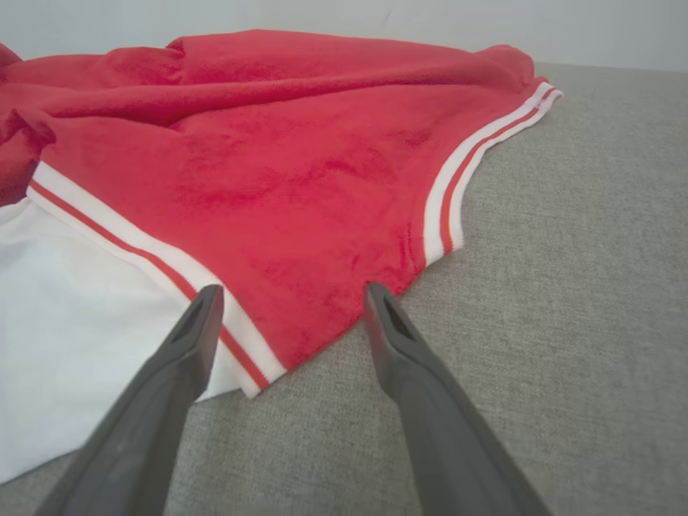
### What's the depth to point [336, 417] in cm?
10.7

### Report the depth value at point [176, 201]. Give it in cm.
16.1

### Estimate the camera's range to point [204, 94]. Give it in cm.
20.1

### Is it more than 100 centimeters from the camera to point [298, 29]? Yes or no?
No.

### Is the camera closer to point [547, 274] than to point [140, 117]? Yes or no?
Yes.

### please estimate depth for point [224, 145]
Give it in cm.
18.3

### How far is point [298, 29] located from point [547, 274] in cm?
48.8

### Give an estimate of the distance between point [224, 145] and point [140, 117]. Give it in cm.
6.0

